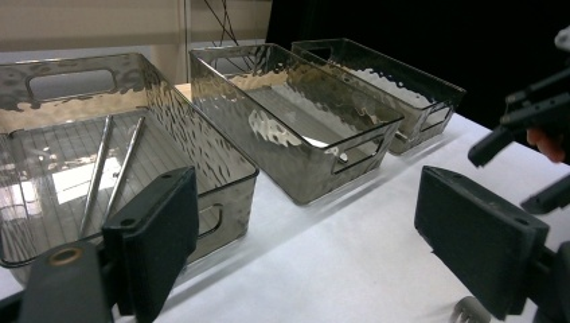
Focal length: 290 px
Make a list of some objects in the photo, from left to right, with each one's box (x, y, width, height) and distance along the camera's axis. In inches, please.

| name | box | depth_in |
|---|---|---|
| clear gray plastic bin | [0, 54, 259, 230] | 13.4 |
| silver metal chopstick | [79, 114, 34, 124] | 10.8 |
| silver metal chopstick | [102, 117, 43, 108] | 13.9 |
| clear gray plastic bin | [190, 43, 212, 162] | 16.9 |
| clear gray plastic bin | [292, 39, 173, 116] | 19.8 |

